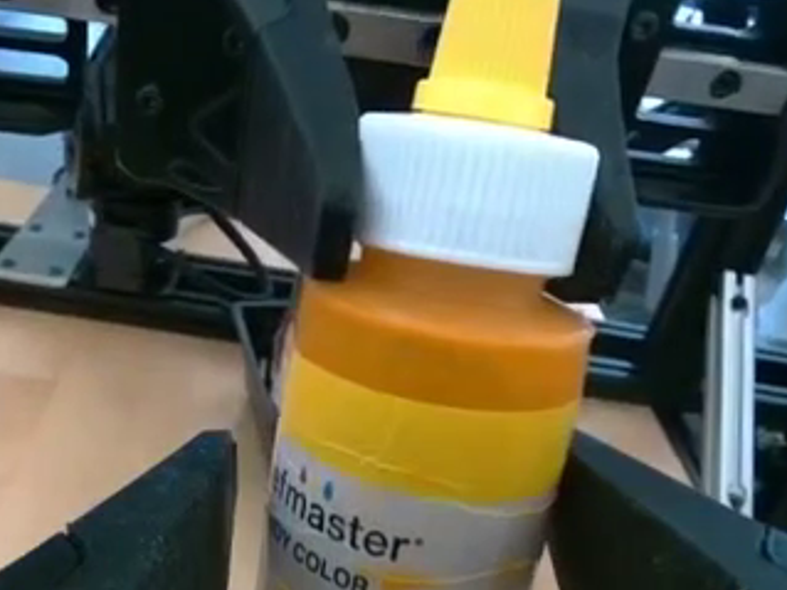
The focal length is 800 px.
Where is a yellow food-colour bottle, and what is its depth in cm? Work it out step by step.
Pixel: (435, 378)
Edge pixels: (302, 301), (586, 351)
Apparent span = √((586 - 302)² + (351 - 301)²) = 288 px
Actual span ≈ 3.2 cm
Distance from the camera = focal length · actual span / apparent span = 800 · 3.2 / 288 = 8.9 cm
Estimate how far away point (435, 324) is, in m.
0.083
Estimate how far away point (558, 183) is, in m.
0.083
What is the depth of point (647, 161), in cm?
18.6
